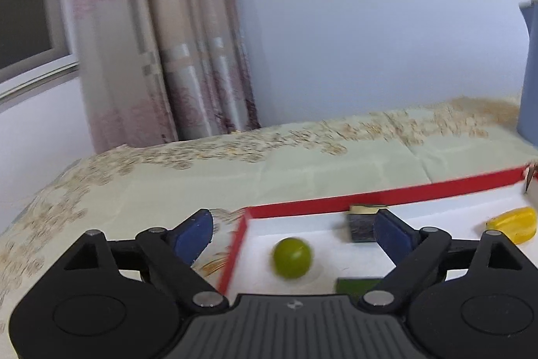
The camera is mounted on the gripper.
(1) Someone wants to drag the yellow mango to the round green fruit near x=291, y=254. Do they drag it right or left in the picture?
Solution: Left
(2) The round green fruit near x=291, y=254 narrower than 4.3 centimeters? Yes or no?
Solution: Yes
